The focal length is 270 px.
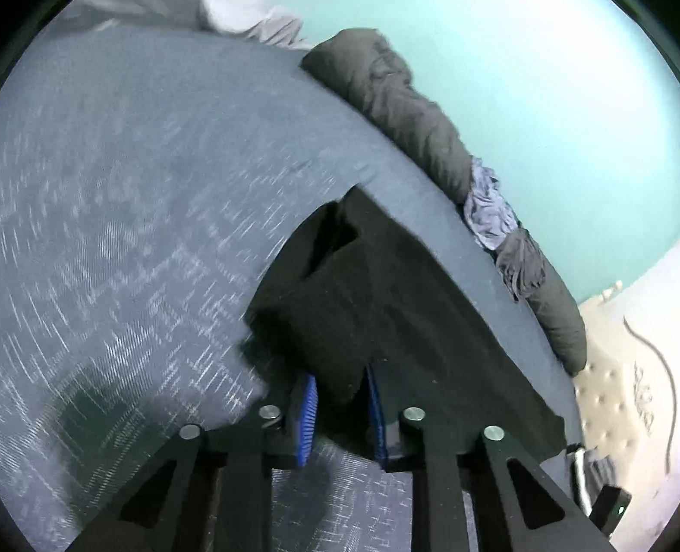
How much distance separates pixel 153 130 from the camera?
0.498ft

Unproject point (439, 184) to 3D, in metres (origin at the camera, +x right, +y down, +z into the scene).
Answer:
(0.297, -0.277, 0.722)

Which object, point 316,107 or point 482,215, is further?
point 482,215

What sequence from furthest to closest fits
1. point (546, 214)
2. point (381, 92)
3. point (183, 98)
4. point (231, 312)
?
point (546, 214) → point (381, 92) → point (183, 98) → point (231, 312)

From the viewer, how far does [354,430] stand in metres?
0.142

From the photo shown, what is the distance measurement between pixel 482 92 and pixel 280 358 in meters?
1.218

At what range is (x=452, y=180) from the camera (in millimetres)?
693

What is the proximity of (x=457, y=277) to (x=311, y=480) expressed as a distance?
39.2 cm

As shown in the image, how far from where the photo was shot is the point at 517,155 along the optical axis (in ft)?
2.892

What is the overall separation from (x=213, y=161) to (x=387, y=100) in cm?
61.9

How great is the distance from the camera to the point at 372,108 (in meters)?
0.620

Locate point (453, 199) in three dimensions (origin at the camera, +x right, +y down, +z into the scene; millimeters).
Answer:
(347, -239, 739)

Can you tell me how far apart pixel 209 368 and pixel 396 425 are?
0.087 m

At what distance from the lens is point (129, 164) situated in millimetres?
124

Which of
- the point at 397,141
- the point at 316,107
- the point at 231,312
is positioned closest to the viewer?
the point at 231,312

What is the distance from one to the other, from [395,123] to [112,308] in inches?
29.40

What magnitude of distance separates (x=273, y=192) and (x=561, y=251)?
145.8 cm

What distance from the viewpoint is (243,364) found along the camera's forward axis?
0.122 m

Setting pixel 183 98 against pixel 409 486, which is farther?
pixel 183 98

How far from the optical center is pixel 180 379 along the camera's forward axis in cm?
9.5

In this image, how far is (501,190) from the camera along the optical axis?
990mm

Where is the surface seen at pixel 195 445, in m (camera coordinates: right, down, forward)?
(-0.040, 0.047, 0.054)

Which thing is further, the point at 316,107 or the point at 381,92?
the point at 381,92
